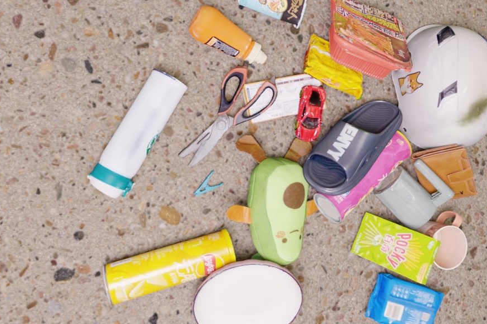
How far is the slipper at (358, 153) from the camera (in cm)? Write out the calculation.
Edges: (391, 103), (314, 189)
Real size across the line of sight ~ 21.3 cm
Apparent size = sqrt((391 - 314)**2 + (189 - 103)**2) = 115 px
Focal length ~ 510 px
Distance = focal length * real size / apparent size = 510 * 21.3 / 115 = 94.5 cm
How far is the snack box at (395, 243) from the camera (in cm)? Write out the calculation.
Edges: (356, 233), (433, 264)
Real size across the line of sight ~ 15.7 cm
Apparent size = sqrt((433 - 356)**2 + (264 - 233)**2) = 83 px
Distance = focal length * real size / apparent size = 510 * 15.7 / 83 = 96.5 cm
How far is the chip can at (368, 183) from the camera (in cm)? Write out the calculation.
Edges: (320, 212), (410, 143)
Real size across the line of sight ~ 21.5 cm
Apparent size = sqrt((410 - 320)**2 + (212 - 143)**2) = 113 px
Distance = focal length * real size / apparent size = 510 * 21.5 / 113 = 97.0 cm
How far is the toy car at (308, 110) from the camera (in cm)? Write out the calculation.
Edges: (314, 86), (306, 141)
Real size across the line of sight ~ 10.6 cm
Apparent size = sqrt((314 - 306)**2 + (141 - 86)**2) = 56 px
Distance = focal length * real size / apparent size = 510 * 10.6 / 56 = 96.5 cm
